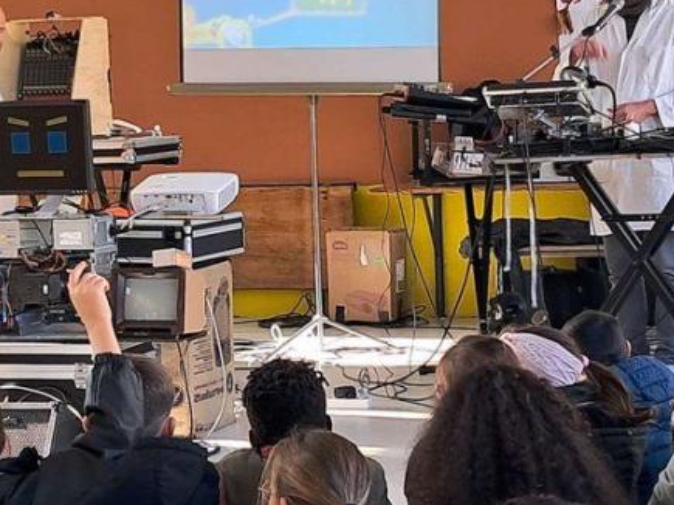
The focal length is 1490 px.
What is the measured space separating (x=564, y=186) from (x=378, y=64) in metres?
1.15

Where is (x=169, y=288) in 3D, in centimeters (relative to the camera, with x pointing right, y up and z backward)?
(-56, -12, -497)

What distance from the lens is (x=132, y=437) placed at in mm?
2562

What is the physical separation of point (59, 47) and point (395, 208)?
2339 mm

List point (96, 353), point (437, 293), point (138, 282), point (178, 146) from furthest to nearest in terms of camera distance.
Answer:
point (437, 293) → point (178, 146) → point (138, 282) → point (96, 353)

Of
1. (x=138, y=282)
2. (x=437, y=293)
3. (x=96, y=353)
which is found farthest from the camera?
(x=437, y=293)

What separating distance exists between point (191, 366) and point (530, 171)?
1.33m

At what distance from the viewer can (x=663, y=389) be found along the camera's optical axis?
132 inches

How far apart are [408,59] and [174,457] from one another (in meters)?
4.95

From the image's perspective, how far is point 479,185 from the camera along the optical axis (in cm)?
688

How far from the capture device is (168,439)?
111 inches

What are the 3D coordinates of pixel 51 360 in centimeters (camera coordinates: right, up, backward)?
(-90, -34, -468)

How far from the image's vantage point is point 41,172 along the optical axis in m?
4.82

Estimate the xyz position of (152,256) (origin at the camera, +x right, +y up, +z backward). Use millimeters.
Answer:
(-620, -13, -5022)

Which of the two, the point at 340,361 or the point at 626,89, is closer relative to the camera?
the point at 626,89

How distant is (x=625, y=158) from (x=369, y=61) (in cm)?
292

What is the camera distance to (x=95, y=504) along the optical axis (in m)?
2.67

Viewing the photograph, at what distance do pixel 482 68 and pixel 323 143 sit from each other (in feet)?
3.27

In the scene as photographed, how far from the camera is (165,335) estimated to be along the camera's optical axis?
5006 millimetres

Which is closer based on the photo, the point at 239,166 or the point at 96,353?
the point at 96,353

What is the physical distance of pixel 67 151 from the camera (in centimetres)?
478

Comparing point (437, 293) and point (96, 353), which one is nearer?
point (96, 353)

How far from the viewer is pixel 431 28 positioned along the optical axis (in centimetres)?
748
